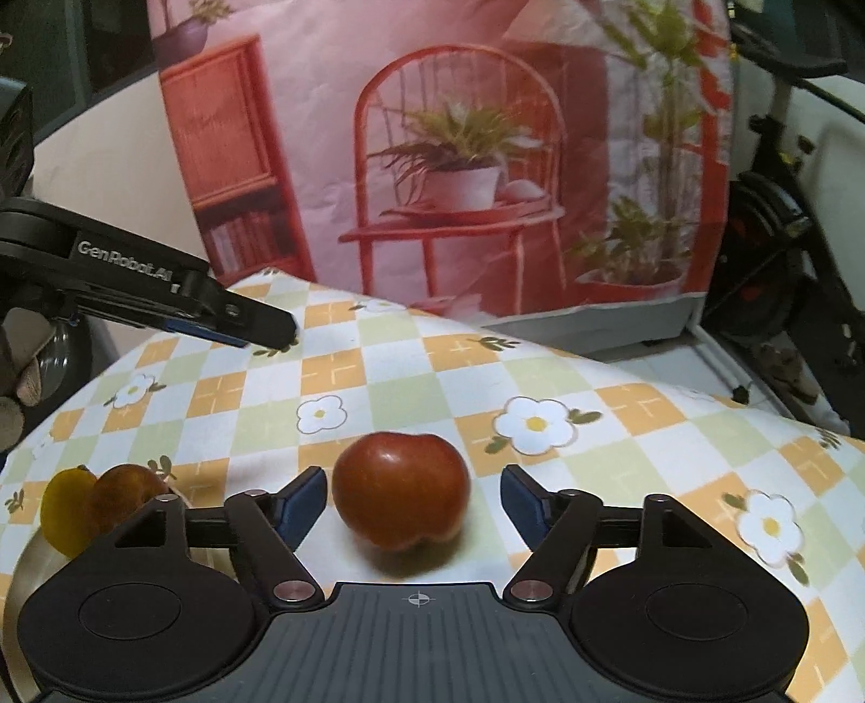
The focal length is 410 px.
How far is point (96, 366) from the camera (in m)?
0.98
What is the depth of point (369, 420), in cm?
28.5
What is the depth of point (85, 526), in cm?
16.1
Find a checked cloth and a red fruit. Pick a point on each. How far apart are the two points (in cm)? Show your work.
Checked cloth: pixel (379, 373), depth ≈ 32.8 cm
Red fruit: pixel (400, 491), depth ≈ 17.1 cm
Offset in the image plane ≈ 5.7 cm
Depth offset = 32.8 - 17.1 = 15.7 cm
Total distance = √(offset in the image plane² + depth offset²) = √(5.7² + 15.7²) = 16.7 cm
